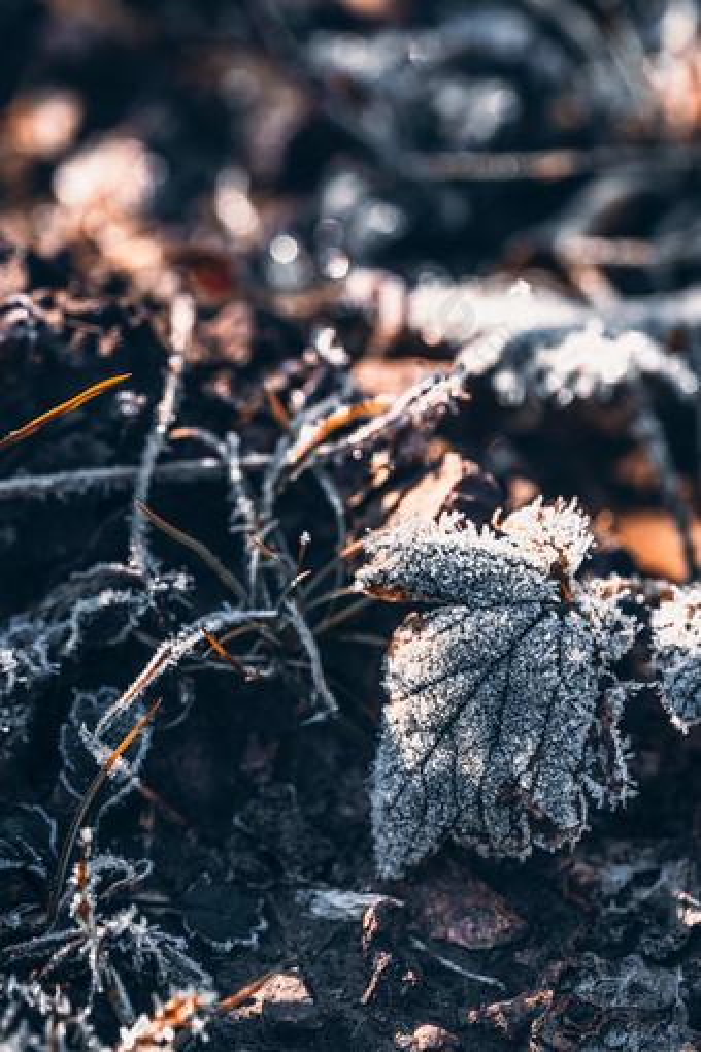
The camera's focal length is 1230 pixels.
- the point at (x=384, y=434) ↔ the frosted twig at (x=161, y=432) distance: 34 mm
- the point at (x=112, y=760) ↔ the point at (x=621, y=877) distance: 71 mm
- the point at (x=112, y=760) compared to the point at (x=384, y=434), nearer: The point at (x=112, y=760)
